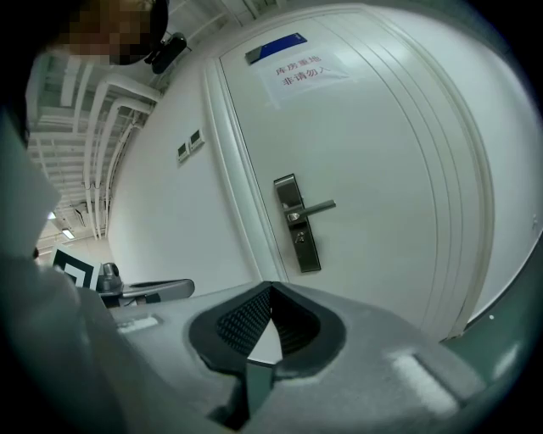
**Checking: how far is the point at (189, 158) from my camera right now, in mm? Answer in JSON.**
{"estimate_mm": 523}

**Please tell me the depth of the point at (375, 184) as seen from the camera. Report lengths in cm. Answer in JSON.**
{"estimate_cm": 31.1}

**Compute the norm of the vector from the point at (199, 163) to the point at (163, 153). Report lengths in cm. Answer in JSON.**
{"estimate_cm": 38.2}

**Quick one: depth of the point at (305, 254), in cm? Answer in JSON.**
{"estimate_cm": 40.3}

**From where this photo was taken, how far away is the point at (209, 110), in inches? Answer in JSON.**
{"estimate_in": 17.3}

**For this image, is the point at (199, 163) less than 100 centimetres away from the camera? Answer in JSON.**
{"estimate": true}

